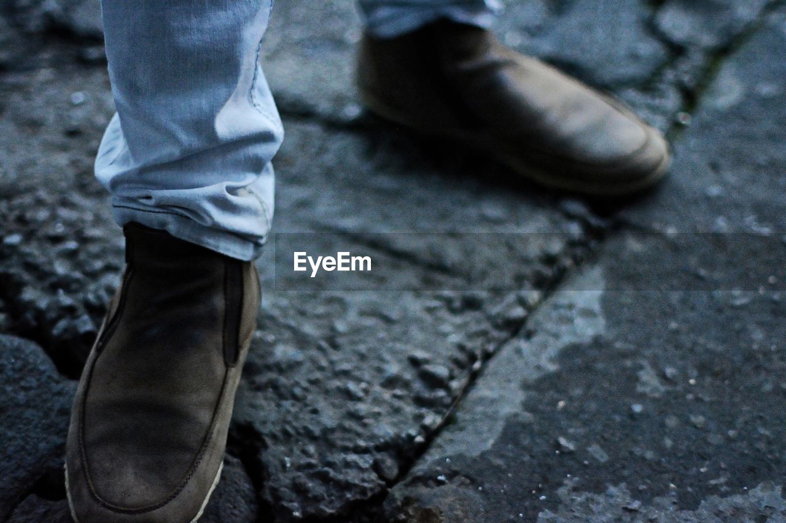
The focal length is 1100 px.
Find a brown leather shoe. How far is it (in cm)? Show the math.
Location: (509, 110)
Opposite edges: (361, 51), (665, 171)
Size in the image = √((665 - 361)² + (171 - 51)²) = 327 px
True size ≈ 27.8 cm
Depth = focal length · true size / size in the image = 1100 · 27.8 / 327 = 93.5 cm
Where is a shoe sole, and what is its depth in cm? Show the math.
Location: (519, 162)
Opposite edges: (361, 101), (654, 184)
Size in the image = √((654 - 361)² + (184 - 101)²) = 305 px
True size ≈ 26.2 cm
Depth = focal length · true size / size in the image = 1100 · 26.2 / 305 = 94.5 cm
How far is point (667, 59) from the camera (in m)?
1.08
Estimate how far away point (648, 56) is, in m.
1.08
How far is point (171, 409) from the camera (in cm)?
72.3
